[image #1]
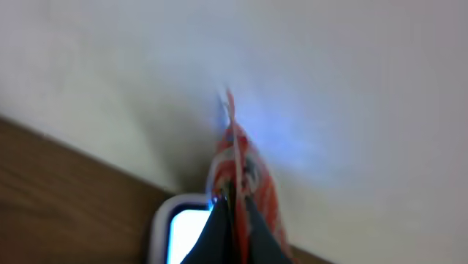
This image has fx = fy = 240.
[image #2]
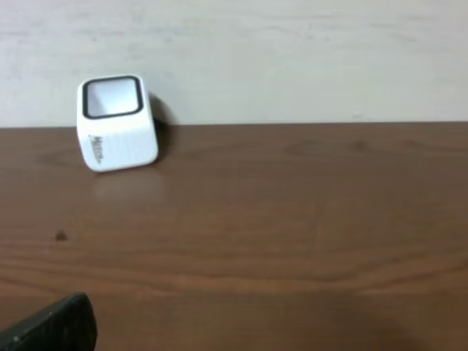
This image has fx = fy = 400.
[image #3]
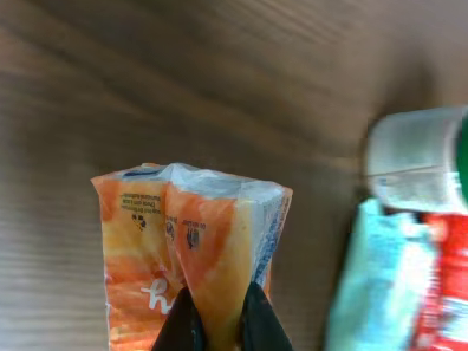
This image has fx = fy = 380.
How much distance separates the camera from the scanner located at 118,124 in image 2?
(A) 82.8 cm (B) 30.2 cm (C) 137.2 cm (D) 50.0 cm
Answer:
(D)
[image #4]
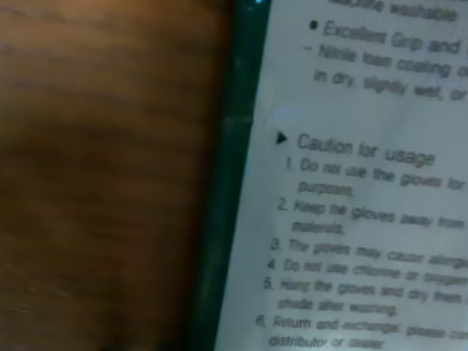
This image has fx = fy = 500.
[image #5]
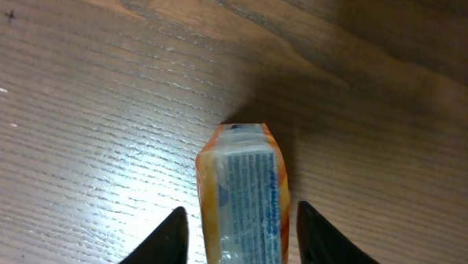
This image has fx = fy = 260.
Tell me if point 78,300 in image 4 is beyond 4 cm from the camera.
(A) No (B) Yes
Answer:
(B)
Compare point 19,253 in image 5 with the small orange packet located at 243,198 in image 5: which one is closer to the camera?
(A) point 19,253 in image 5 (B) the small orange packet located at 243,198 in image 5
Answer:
(B)
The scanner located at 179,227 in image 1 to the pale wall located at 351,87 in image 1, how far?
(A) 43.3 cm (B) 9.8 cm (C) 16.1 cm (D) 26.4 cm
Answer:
(C)
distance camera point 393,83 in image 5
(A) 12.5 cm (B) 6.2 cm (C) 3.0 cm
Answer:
(A)
